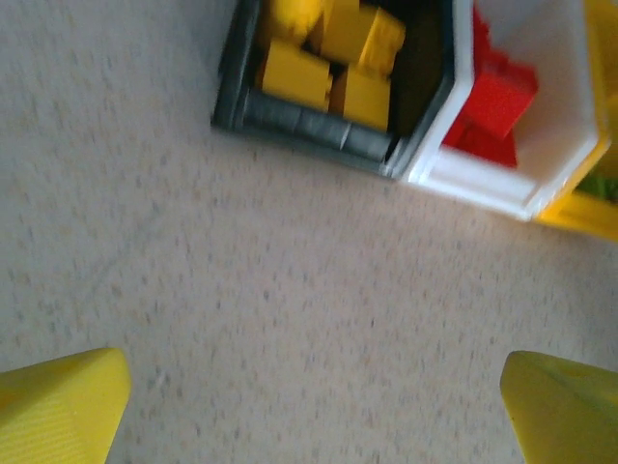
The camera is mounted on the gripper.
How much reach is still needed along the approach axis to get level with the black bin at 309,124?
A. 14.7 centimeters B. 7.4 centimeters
A.
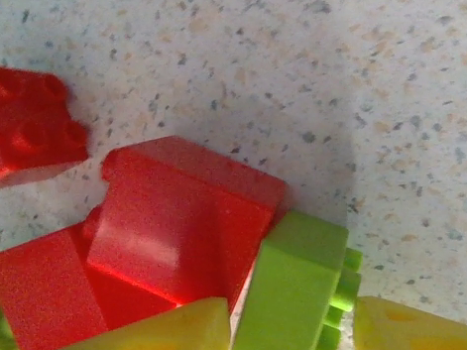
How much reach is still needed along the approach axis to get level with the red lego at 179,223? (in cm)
0.9 centimeters
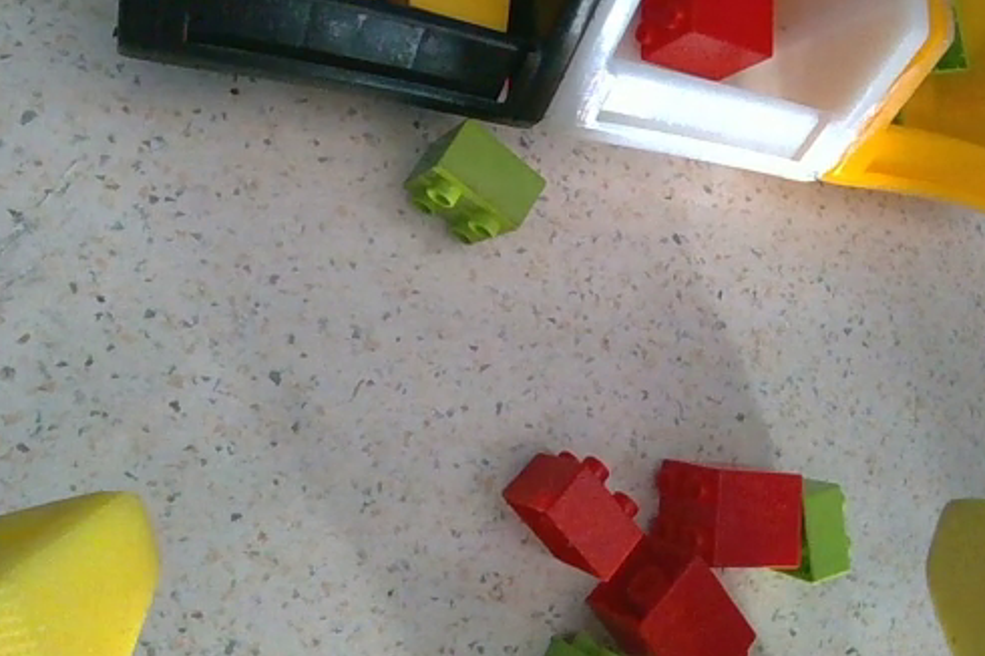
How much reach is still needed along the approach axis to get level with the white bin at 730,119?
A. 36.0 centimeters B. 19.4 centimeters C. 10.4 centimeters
B.
